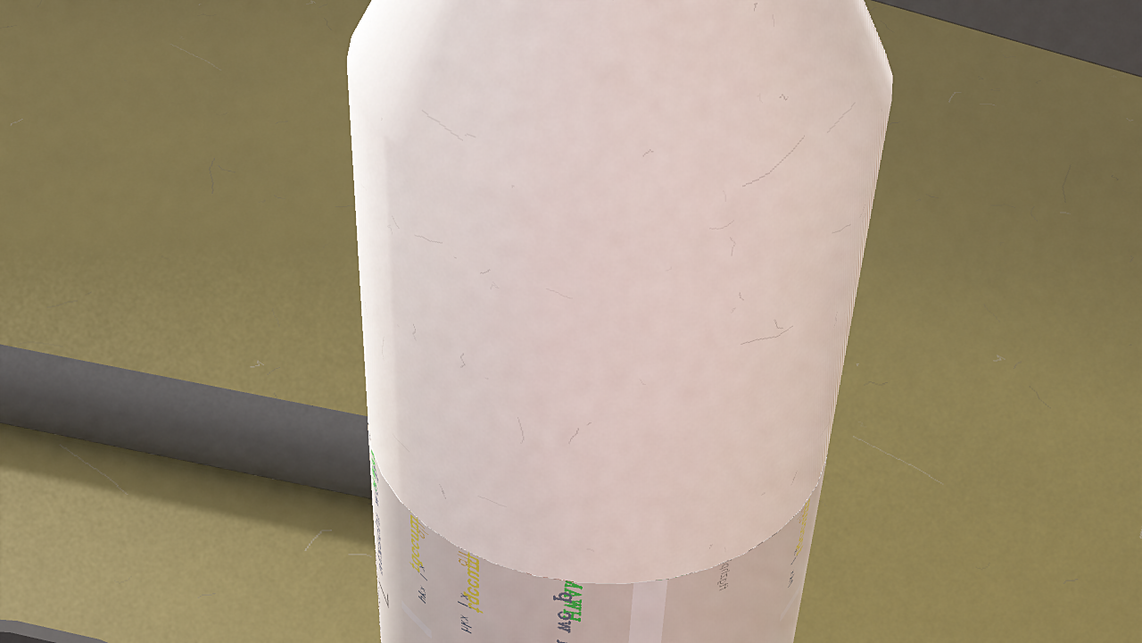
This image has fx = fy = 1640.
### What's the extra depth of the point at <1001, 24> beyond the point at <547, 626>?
20.5 centimetres

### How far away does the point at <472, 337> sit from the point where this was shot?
25.4 centimetres

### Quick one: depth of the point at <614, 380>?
25.1 centimetres

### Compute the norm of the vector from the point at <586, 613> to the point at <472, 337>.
6.0 centimetres

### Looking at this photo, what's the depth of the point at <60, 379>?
51.4 centimetres

